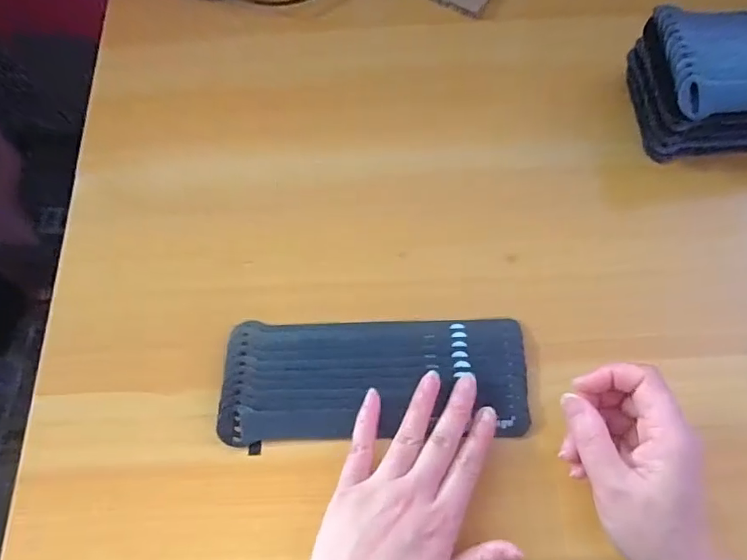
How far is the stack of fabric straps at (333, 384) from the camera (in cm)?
35.5
